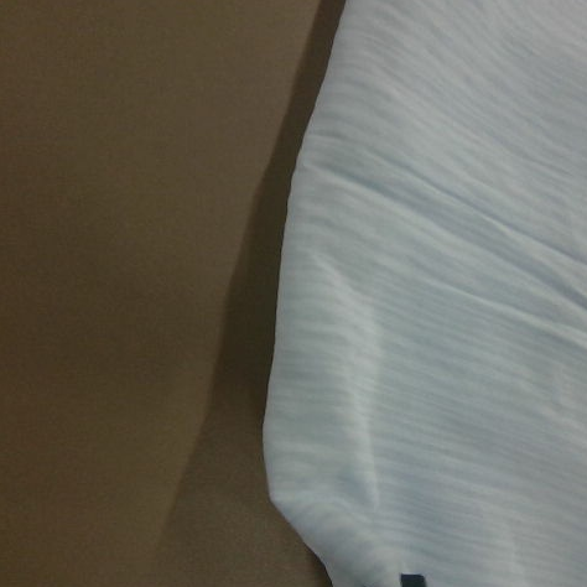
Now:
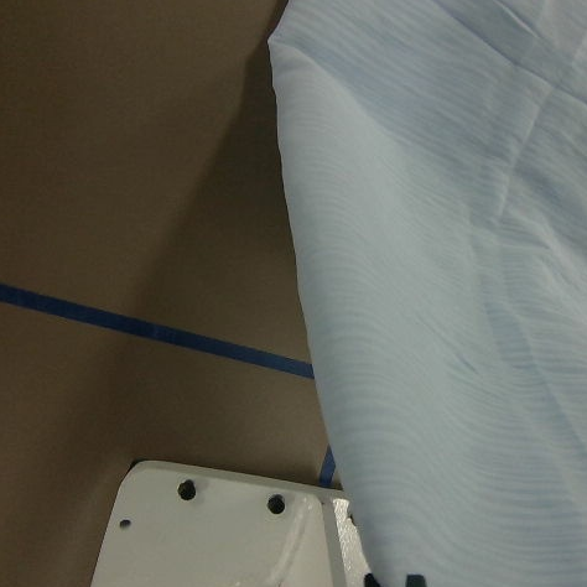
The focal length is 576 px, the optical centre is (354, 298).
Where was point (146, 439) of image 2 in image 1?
out of view
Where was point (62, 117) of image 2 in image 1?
out of view
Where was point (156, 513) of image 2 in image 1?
out of view
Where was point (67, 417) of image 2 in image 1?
out of view
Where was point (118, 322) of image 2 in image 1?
out of view
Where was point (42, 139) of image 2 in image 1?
out of view
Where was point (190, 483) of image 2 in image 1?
out of view
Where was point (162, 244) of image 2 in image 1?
out of view
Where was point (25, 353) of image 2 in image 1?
out of view
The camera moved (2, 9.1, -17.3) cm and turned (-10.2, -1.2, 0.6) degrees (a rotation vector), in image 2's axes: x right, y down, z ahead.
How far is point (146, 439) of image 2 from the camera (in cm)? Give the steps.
Match in image 1: out of view, so can't triangulate
Estimated depth ≈ 36.2 cm
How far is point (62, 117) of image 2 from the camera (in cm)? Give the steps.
Match in image 1: out of view, so can't triangulate
Estimated depth ≈ 31.6 cm
